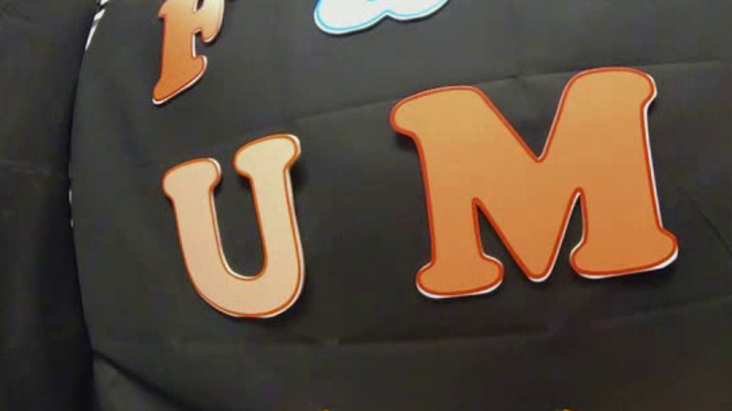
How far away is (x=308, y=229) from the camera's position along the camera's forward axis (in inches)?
28.62

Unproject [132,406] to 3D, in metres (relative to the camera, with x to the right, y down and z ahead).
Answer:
(-0.633, 0.566, 0.888)

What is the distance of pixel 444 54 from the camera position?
2.159ft

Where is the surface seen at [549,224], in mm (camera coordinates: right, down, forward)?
(262, 30, 578)

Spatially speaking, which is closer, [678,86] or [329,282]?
[678,86]

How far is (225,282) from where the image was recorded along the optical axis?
0.80m

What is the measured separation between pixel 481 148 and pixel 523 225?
0.14m

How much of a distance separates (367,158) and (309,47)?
0.29 meters

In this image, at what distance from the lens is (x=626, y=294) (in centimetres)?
54.8

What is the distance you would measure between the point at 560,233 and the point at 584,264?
6.5 centimetres

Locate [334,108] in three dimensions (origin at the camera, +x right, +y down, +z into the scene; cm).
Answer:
(-5.7, -18.8, 72.4)

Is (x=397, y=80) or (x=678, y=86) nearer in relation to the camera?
(x=678, y=86)

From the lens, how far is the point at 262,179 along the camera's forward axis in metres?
0.76

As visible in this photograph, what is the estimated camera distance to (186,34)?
0.92 metres

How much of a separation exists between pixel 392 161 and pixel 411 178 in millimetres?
45

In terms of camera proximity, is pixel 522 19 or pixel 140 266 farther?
pixel 140 266

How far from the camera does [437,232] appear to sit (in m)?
0.64

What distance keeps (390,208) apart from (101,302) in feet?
2.70

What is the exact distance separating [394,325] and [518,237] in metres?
0.26

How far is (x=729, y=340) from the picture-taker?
48.8 centimetres

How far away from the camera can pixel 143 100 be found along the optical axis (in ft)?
3.11
